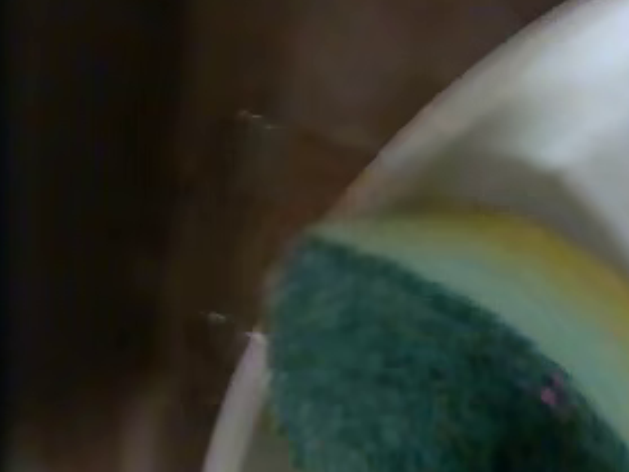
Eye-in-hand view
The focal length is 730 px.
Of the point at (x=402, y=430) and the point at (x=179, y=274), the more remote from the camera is the point at (x=179, y=274).
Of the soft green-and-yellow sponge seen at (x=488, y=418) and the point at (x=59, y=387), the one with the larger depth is the point at (x=59, y=387).
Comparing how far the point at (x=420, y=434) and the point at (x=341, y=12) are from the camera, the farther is the point at (x=341, y=12).
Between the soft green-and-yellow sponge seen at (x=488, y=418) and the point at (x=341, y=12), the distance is 63mm.
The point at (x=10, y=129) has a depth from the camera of 120mm.
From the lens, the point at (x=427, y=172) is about 100mm away.
